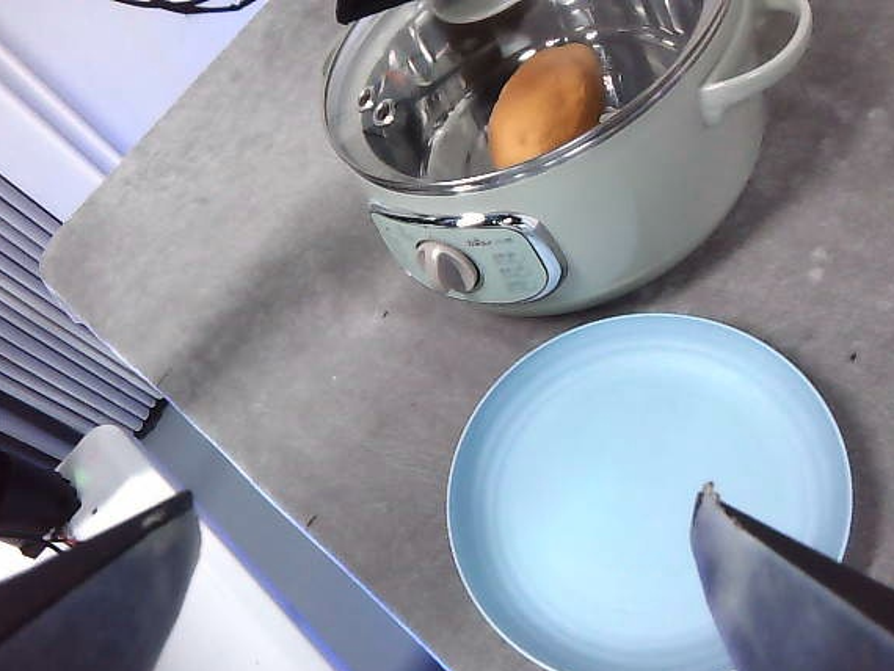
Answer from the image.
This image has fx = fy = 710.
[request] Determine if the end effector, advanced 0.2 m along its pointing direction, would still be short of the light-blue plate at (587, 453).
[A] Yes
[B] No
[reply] A
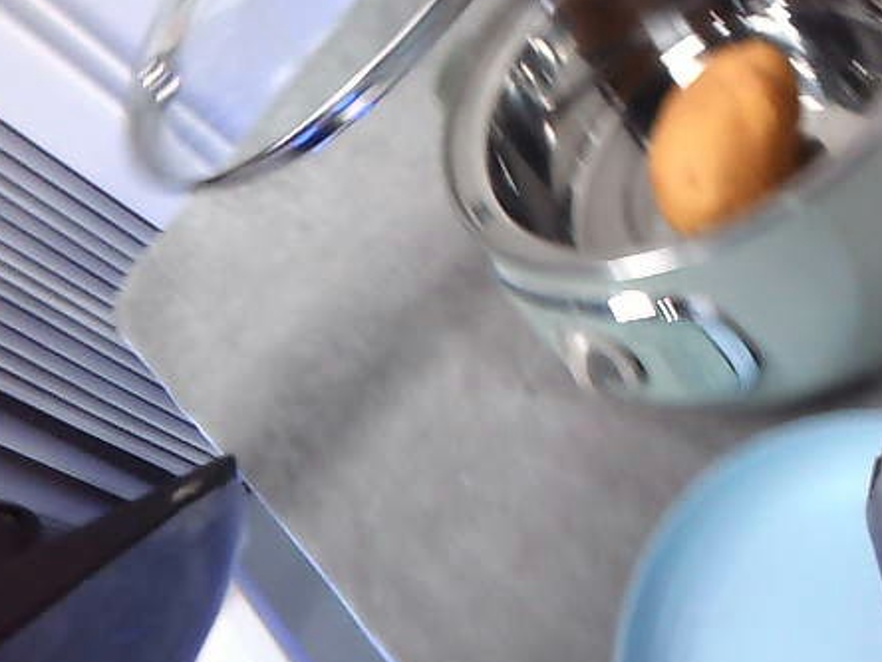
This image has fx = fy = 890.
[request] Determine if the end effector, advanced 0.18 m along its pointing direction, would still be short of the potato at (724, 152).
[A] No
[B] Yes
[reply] B
